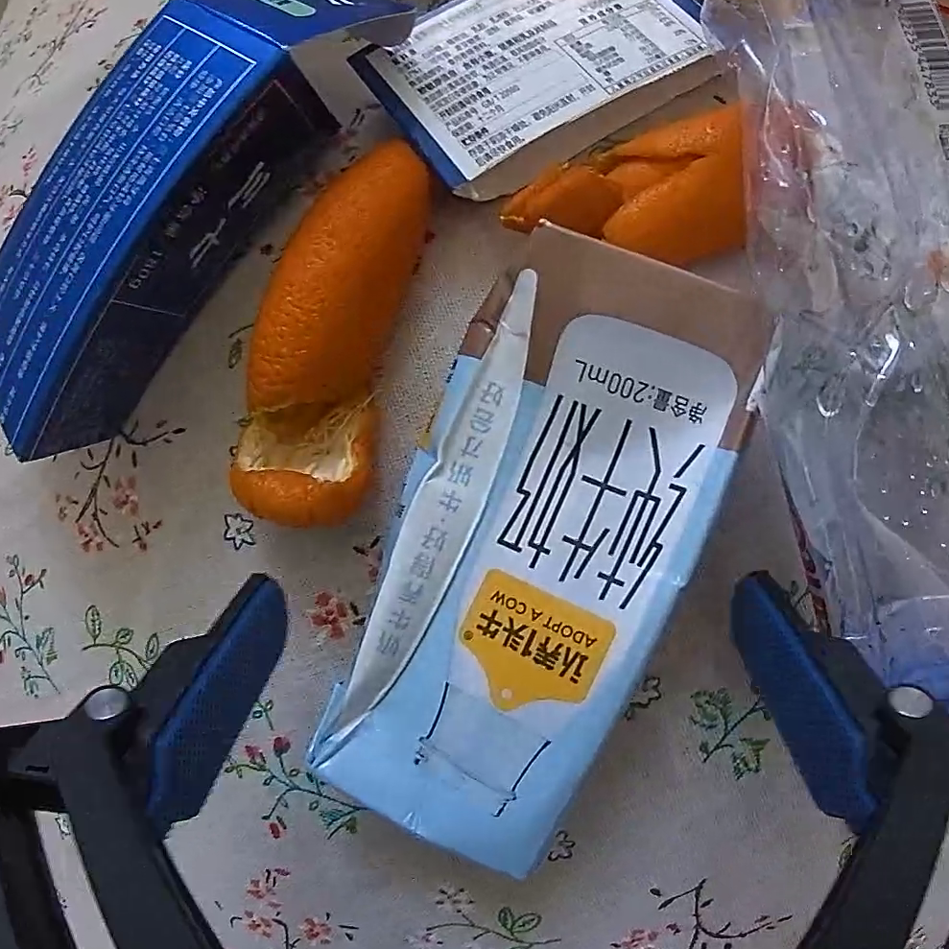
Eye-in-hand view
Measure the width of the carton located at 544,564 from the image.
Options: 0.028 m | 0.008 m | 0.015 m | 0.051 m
0.051 m
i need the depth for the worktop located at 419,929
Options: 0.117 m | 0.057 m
0.117 m
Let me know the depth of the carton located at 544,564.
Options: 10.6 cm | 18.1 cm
10.6 cm
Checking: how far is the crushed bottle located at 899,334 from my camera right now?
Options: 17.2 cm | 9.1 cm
9.1 cm
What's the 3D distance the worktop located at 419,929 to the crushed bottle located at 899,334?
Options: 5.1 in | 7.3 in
7.3 in
